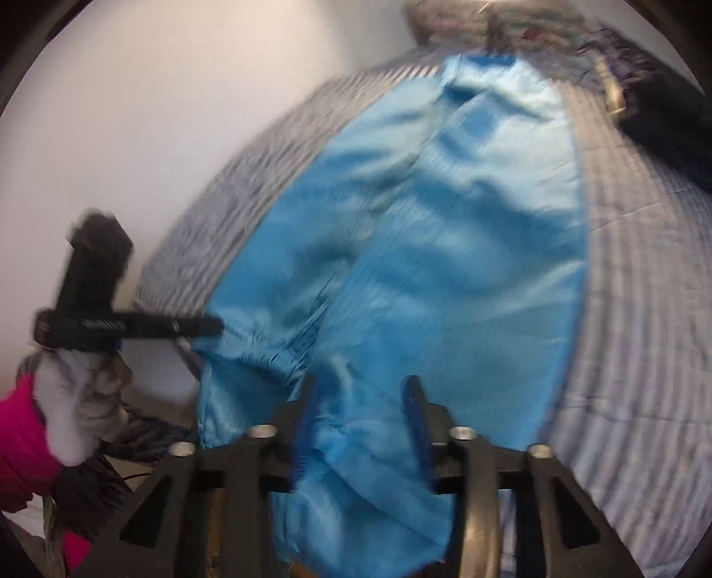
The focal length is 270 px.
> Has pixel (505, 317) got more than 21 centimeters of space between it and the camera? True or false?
false
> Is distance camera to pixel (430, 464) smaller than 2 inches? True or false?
false
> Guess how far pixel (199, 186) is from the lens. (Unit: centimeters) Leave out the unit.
40.8
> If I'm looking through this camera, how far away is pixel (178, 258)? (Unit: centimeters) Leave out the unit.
34.9
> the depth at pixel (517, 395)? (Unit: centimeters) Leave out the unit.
12.8
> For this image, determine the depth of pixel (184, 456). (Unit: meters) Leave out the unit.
0.063
